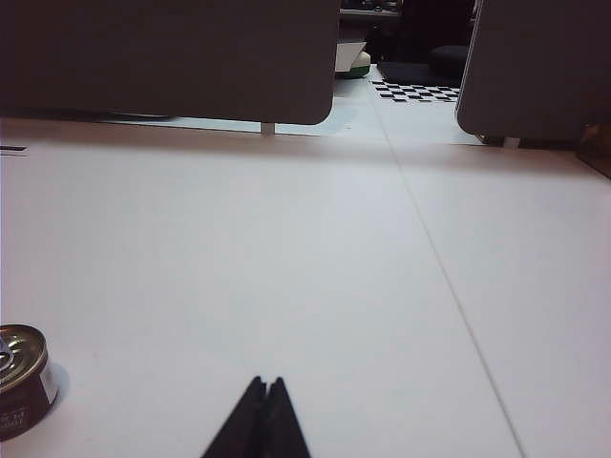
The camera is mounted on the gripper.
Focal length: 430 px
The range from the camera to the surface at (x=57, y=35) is 25 inches.
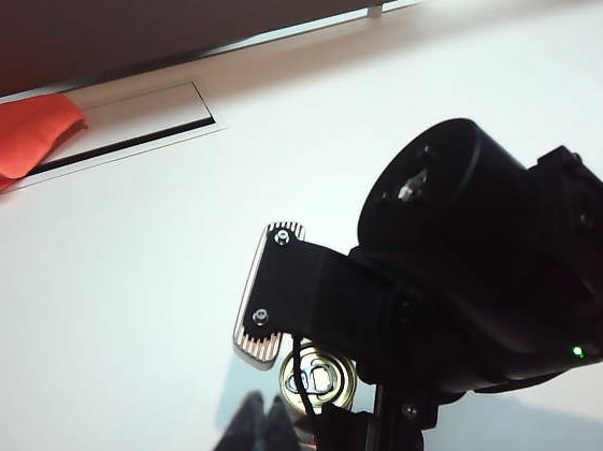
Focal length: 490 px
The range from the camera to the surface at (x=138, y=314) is 18 inches.
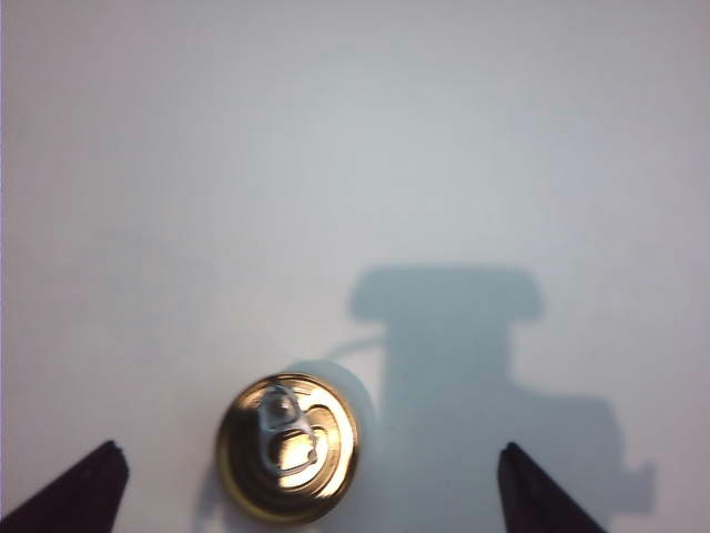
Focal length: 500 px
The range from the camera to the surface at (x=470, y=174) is 10 inches.
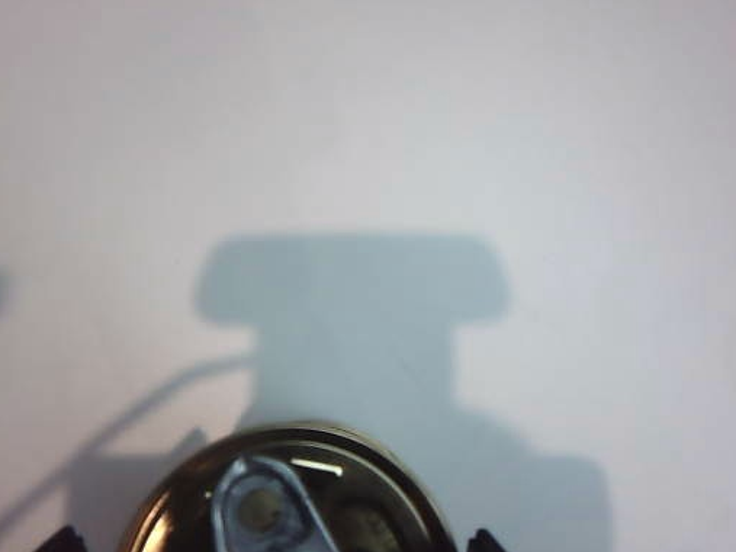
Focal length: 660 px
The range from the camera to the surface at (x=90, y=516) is 7 inches.
